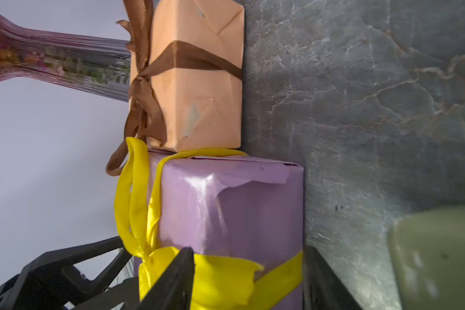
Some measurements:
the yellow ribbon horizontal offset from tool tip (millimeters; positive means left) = +6
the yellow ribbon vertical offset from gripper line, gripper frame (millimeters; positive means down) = +19
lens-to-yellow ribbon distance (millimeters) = 97
